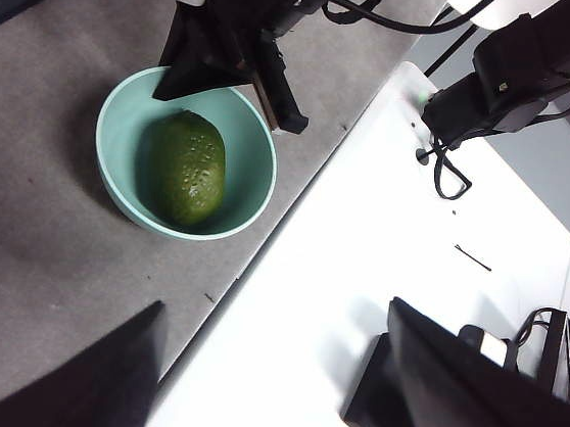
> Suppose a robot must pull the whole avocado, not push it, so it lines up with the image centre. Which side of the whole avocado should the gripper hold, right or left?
right
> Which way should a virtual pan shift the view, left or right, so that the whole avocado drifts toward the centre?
left
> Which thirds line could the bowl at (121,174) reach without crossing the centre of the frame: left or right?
left
